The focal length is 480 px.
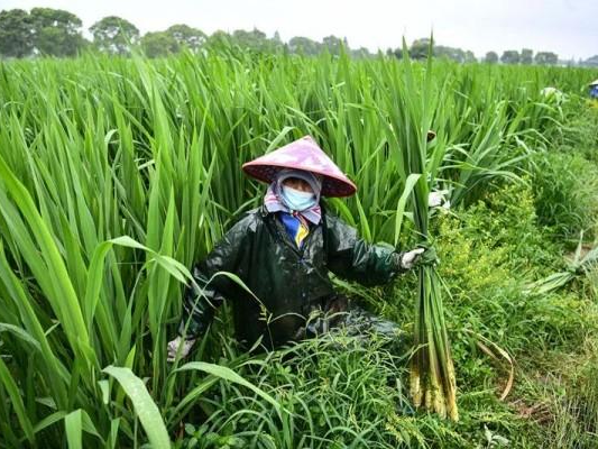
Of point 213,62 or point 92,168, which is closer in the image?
point 92,168

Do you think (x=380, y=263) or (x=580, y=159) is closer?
(x=380, y=263)

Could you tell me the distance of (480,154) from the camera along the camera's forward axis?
2595 mm

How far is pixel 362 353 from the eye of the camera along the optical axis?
159 cm

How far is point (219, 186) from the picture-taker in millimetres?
1856

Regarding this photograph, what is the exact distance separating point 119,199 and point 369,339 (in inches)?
35.7

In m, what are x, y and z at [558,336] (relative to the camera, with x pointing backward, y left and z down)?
(-2.01, -1.08, 0.47)

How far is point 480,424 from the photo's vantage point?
1.59m

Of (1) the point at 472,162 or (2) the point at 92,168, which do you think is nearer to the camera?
(2) the point at 92,168

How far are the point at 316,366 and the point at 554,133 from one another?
4.37 metres

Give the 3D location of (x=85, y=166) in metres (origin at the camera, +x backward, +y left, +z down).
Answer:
(-1.46, 0.64, -0.17)

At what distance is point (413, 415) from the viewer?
4.91 feet

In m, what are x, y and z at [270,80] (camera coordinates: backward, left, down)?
(-2.60, 0.15, -0.77)

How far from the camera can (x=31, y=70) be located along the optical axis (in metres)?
4.37

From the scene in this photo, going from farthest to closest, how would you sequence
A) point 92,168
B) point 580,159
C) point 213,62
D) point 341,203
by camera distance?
point 580,159, point 213,62, point 341,203, point 92,168

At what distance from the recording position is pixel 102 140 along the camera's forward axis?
157 cm

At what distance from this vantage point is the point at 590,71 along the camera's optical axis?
10451 mm

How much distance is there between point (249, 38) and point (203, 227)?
130 inches

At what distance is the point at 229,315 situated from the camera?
1736 mm

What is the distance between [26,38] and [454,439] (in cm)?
4758

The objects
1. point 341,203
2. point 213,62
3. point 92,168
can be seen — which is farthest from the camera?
point 213,62

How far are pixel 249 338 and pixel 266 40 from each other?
3.07 m

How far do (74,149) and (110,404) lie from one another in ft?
2.36
